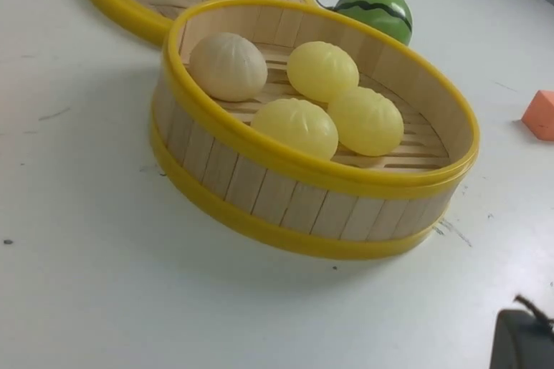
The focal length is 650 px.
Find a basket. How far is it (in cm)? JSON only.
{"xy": [351, 207], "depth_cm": 37.8}
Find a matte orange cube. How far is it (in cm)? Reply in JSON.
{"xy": [552, 116], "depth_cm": 61.7}
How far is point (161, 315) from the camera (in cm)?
32.7
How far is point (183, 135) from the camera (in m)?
0.389
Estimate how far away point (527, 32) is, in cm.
88.5
